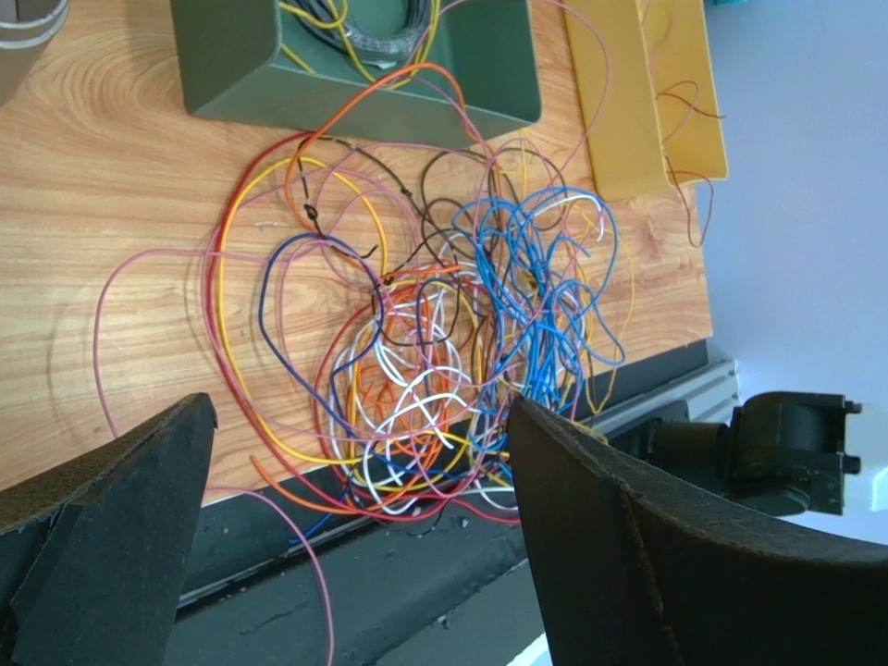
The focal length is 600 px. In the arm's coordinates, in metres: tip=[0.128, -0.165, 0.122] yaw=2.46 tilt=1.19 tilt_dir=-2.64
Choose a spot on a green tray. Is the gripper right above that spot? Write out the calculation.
Green tray: pixel (245, 86)
Spot straight below the gripper: (153, 418)
Error right in the image ≈ 0.009 m
Error up in the image ≈ 0.126 m
Image right, in the arm's axes = (cos(yaw), sin(yaw)) = (cos(2.46), sin(2.46)) = (-0.777, 0.630)
Image up, in the arm's axes = (-sin(yaw), cos(yaw)) = (-0.630, -0.777)
Move = error right × image right + error up × image up = 0.009 × (-0.777, 0.630) + 0.126 × (-0.630, -0.777) = (-0.086, -0.092) m
New position = tip + move = (0.128, -0.165) + (-0.086, -0.092) = (0.042, -0.257) m
Distance to move = √((-0.086)² + (-0.092)²) = 0.126 m
Lined up (within 0.02 m)? 0.126 ≥ 0.02, so no
